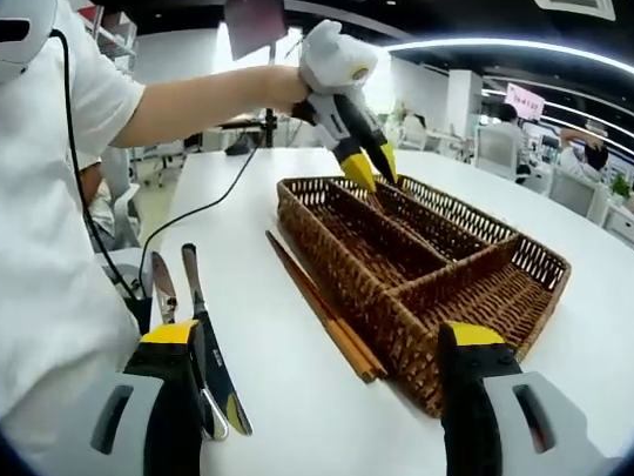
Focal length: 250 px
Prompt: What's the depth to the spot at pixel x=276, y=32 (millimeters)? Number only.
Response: 648

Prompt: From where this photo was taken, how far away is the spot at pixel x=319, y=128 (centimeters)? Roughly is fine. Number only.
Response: 25

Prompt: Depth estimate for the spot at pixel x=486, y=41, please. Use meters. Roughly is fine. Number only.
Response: 2.09

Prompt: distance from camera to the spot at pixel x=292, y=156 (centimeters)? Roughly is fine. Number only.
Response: 80

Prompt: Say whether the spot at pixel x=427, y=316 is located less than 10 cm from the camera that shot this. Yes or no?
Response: no

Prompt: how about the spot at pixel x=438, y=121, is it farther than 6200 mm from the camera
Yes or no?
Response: no

